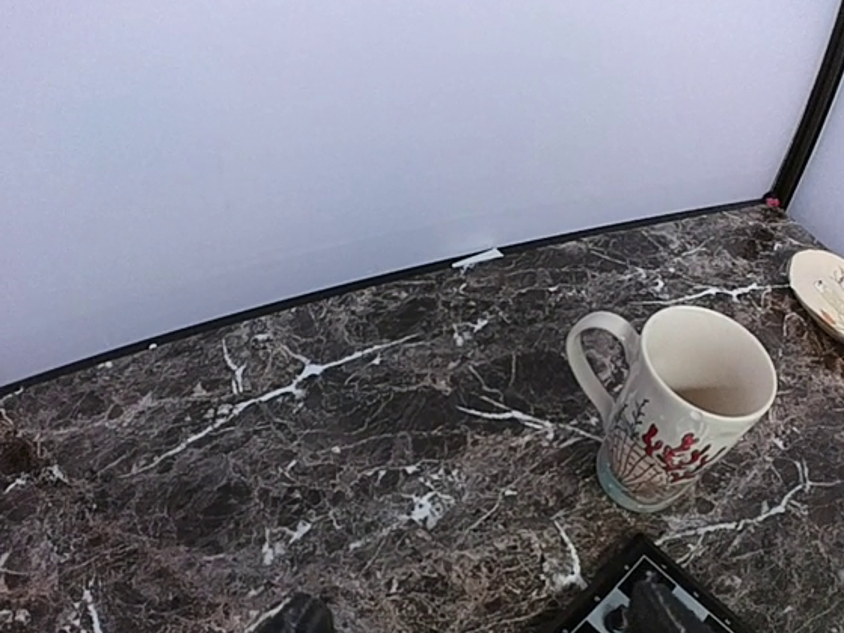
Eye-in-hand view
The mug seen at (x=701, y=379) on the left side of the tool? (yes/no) No.
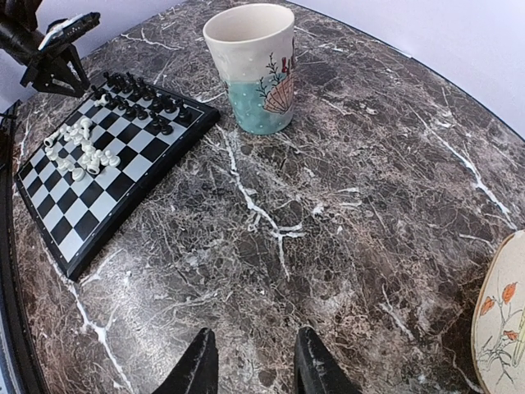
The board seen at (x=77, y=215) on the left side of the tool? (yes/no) Yes.
